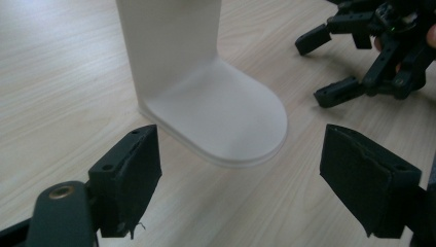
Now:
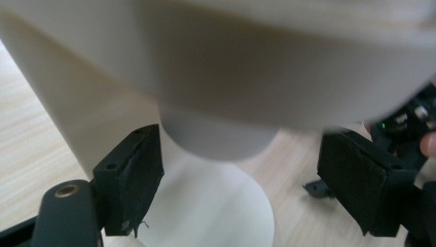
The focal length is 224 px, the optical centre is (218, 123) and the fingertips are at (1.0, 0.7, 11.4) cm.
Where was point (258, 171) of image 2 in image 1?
[275, 83]
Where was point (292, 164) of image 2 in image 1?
[304, 82]
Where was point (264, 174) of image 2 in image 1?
[280, 86]
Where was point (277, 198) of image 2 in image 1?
[290, 105]
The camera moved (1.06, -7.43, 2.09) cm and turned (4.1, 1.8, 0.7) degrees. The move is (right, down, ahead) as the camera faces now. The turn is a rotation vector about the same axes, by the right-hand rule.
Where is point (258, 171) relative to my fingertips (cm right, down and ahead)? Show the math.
Match in image 1: (275, 83)
Lens distortion: small
With the camera's turn undone = (275, 83) rotated by (-4.1, -1.8, -0.7) degrees = (267, 99)
Disparity in y = 99 - 171 = -72 px
Pixels from centre = 99 - 123 = -24 px
Depth = (focal length * move down - pixels from centre * move ahead) / disparity = (224 * (-7.43) - (-24) * 2.09) / (-72) = (-1664.32 - (-50.16)) / (-72) = -1614.16 / (-72) = 22.4 cm
Right of the camera = (x - centre x) * depth / focal length = (258 - 218) * 22.4 / 224 = 4.0 cm
Down from the camera = (y - centre y) * depth / focal length = (171 - 123) * 22.4 / 224 = 4.8 cm
From the fingertips = (right, down, depth) - fingertips = (4.0, 4.8, 22.4) - (1.0, 0.7, 11.4) = (3.0, 4.1, 11.0) cm
Between the fingers? no
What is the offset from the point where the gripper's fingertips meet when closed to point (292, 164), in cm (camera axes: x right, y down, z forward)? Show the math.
Match in image 1: (304, 82)
Lens distortion: small
With the camera's turn undone = (304, 82) rotated by (-4.1, -1.8, -0.7) degrees = (295, 98)
Disparity in y = 98 - 164 = -66 px
Pixels from centre = 98 - 123 = -25 px
Depth = (focal length * move down - pixels from centre * move ahead) / disparity = (224 * (-7.43) - (-25) * 2.09) / (-66) = (-1664.32 - (-52.25)) / (-66) = -1612.07 / (-66) = 24.4 cm
Right of the camera = (x - centre x) * depth / focal length = (292 - 218) * 24.4 / 224 = 8.1 cm
Down from the camera = (y - centre y) * depth / focal length = (164 - 123) * 24.4 / 224 = 4.5 cm
From the fingertips = (right, down, depth) - fingertips = (8.1, 4.5, 24.4) - (1.0, 0.7, 11.4) = (7.1, 3.8, 13.0) cm
Between the fingers? no
